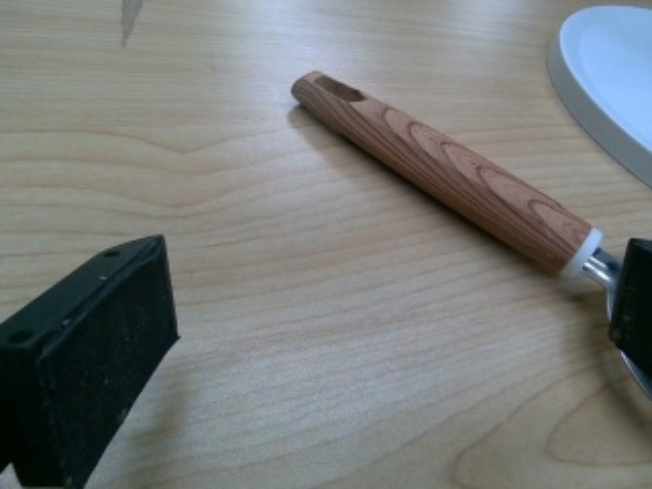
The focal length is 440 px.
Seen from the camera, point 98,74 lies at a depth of 17.2 centimeters.
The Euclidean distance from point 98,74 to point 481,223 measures 15.3 centimeters.
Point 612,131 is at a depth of 19.4 centimeters.
